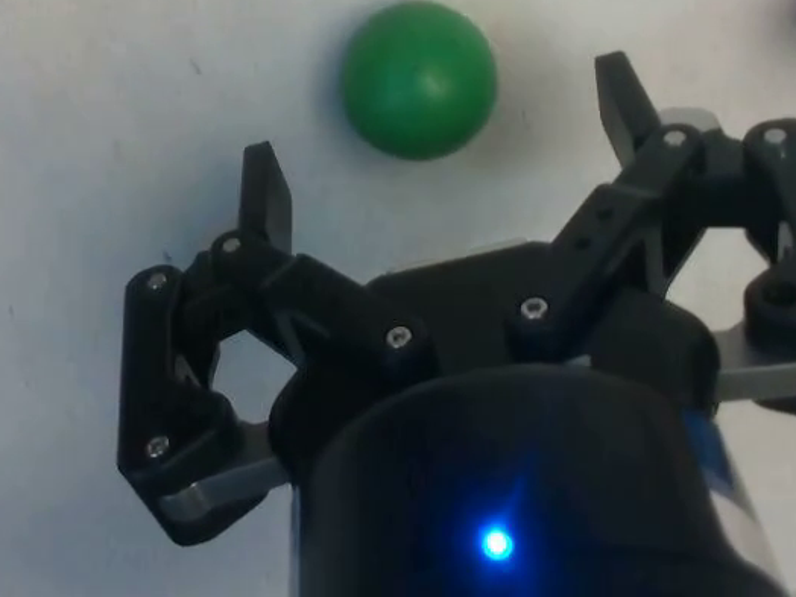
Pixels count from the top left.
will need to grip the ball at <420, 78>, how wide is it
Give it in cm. I'd estimate 4 cm.
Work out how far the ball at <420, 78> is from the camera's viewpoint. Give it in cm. About 24 cm.
